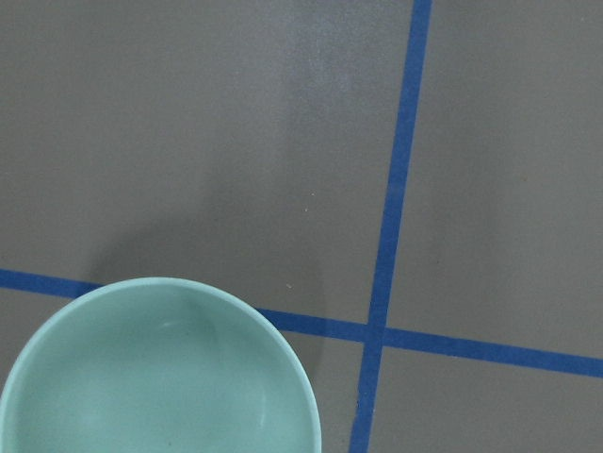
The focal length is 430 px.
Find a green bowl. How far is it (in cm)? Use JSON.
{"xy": [149, 365], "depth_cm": 22.6}
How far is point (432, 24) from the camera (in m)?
0.24
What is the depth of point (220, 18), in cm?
24.1
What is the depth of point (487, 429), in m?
0.23
